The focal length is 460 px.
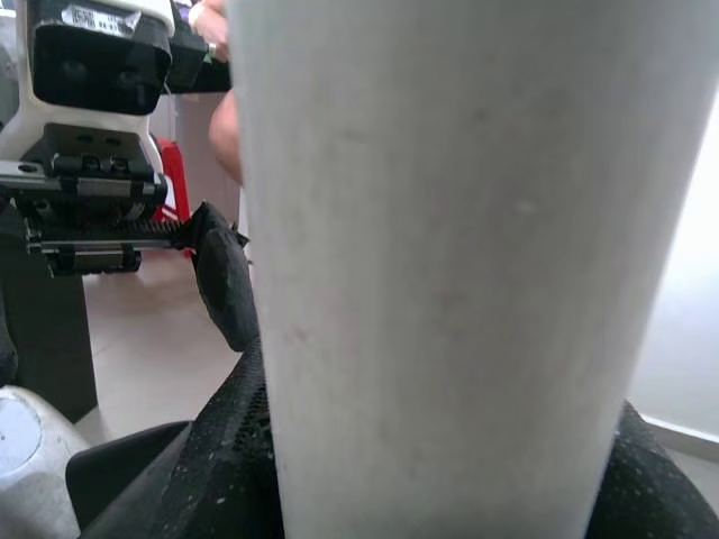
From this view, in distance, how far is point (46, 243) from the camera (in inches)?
7.38

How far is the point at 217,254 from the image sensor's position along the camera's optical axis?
0.185 metres

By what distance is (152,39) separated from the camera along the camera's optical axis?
0.503 feet

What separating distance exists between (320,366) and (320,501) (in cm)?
1.8

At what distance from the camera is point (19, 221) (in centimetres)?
19.1

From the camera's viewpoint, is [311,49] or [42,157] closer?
[311,49]

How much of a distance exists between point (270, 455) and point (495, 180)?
0.047 metres

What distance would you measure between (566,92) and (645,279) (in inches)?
0.95

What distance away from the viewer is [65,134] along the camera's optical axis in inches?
6.92

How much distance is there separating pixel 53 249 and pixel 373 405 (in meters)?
0.187

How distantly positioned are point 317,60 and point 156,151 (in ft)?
0.577

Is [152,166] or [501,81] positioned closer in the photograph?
[501,81]

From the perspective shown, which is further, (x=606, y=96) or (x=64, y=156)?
(x=64, y=156)

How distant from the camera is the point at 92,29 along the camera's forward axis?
0.466 feet

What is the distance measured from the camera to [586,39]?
0.041 metres

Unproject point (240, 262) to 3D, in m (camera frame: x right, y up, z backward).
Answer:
(-0.048, 0.001, -0.188)

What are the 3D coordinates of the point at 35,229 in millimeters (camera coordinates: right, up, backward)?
(-130, 14, -187)

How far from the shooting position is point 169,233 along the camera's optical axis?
0.211 metres

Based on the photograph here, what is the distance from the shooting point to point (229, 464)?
61 millimetres

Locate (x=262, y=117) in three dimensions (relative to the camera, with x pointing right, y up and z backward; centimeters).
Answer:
(-1.1, 1.6, -5.2)
